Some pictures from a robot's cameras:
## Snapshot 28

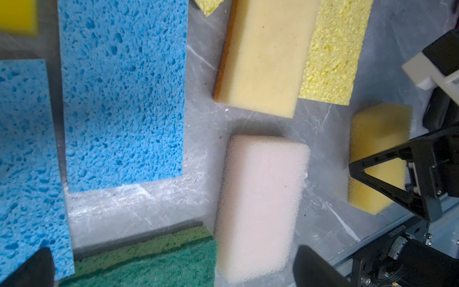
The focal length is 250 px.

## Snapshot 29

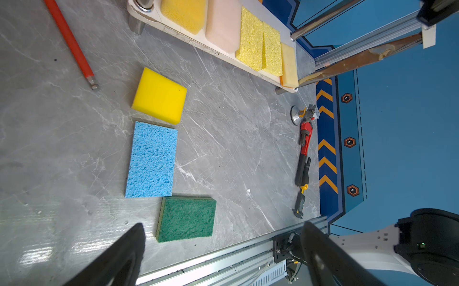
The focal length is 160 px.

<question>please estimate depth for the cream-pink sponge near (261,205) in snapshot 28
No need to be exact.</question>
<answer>Approx. 0.22 metres</answer>
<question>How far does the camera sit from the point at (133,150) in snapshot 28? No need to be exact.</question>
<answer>Approx. 0.15 metres</answer>
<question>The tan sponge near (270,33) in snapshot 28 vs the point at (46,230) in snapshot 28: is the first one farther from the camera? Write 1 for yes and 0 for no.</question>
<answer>1</answer>
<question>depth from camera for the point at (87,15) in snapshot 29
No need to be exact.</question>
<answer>Approx. 0.26 metres</answer>
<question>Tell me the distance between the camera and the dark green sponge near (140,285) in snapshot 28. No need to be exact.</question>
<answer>Approx. 0.17 metres</answer>
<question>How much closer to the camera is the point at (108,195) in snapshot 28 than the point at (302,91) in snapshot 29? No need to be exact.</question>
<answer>0.55 metres</answer>
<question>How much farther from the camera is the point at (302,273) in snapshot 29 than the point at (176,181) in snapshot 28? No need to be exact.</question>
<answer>0.39 metres</answer>
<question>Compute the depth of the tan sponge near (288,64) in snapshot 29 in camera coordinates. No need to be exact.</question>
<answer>Approx. 0.48 metres</answer>
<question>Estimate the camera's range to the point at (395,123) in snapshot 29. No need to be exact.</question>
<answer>Approx. 0.62 metres</answer>
